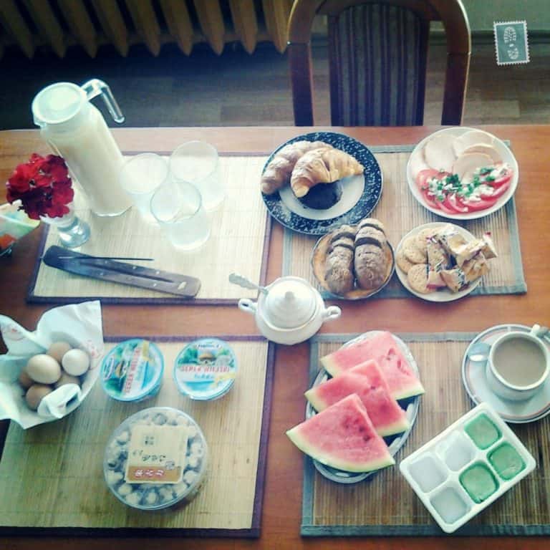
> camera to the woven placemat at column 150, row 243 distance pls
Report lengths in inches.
64
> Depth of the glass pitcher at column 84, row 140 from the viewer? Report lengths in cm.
154
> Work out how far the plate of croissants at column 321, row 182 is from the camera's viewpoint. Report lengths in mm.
1593
